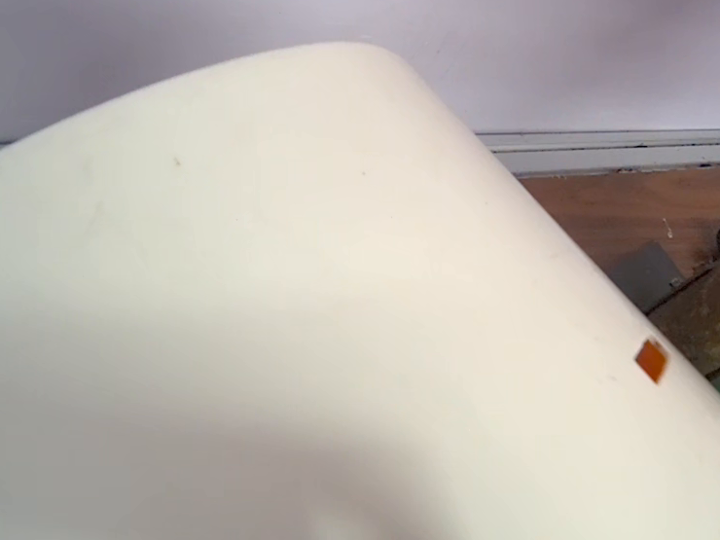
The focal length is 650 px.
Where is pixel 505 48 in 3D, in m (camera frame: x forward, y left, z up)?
(0.428, -0.101, 0.141)

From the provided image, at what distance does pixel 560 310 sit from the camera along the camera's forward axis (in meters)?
0.143

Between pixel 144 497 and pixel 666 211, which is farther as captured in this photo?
pixel 666 211

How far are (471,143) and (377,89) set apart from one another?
28 millimetres

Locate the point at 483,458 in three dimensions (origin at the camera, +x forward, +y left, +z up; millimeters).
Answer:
(114, -22, -30)

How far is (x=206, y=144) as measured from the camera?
0.130 m

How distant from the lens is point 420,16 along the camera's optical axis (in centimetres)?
38.4

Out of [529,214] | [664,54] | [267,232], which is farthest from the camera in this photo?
[664,54]

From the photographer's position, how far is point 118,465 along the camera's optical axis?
10.4 cm

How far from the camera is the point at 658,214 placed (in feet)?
1.747

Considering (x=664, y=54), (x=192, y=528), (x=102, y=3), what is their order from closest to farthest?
(x=192, y=528) < (x=102, y=3) < (x=664, y=54)

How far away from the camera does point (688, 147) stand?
58.6 cm

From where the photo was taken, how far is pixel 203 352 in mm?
114

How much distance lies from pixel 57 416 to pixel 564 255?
4.34 inches

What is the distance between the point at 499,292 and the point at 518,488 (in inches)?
1.52

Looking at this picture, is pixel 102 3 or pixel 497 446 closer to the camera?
pixel 497 446

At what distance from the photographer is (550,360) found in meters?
0.133

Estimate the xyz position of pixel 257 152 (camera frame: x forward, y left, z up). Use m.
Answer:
(0.132, 0.020, 0.022)

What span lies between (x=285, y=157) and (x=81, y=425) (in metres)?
0.058

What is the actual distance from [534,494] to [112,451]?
0.068 metres

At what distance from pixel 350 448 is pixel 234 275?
0.035m

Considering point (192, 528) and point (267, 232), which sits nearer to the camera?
point (192, 528)

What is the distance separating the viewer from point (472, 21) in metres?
0.399
